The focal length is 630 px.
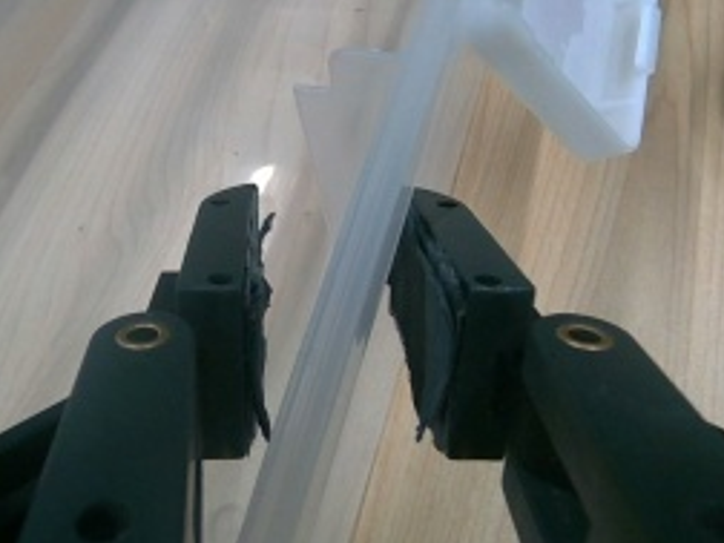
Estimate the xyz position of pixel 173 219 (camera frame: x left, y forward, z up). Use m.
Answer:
(0.063, 0.201, 0.017)

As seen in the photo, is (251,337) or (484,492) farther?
(484,492)

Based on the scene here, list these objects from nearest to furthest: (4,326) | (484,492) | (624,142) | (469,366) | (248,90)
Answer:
(469,366) < (624,142) < (484,492) < (4,326) < (248,90)

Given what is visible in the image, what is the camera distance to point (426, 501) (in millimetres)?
157

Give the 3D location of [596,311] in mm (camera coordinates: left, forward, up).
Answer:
(-62, 177, -11)

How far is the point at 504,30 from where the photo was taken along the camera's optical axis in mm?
113

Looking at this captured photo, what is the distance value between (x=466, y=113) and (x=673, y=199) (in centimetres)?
6.7

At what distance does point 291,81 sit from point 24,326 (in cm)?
12.5

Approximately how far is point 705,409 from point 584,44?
0.092m

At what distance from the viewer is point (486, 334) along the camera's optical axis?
0.267ft

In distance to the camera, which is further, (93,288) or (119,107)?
(119,107)

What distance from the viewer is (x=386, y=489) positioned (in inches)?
6.23

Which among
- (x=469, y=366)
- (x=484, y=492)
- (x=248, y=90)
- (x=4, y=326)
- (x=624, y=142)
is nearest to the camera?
(x=469, y=366)

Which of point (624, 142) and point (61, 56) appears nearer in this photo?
point (624, 142)

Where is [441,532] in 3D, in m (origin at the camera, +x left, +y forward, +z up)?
(-0.018, 0.153, -0.062)

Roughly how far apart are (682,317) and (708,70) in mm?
90

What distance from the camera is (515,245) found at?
0.188m

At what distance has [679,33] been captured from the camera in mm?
221

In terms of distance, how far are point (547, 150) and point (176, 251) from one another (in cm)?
12.1

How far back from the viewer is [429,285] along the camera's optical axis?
89mm

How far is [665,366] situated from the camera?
0.169m

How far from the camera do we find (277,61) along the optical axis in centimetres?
23.2
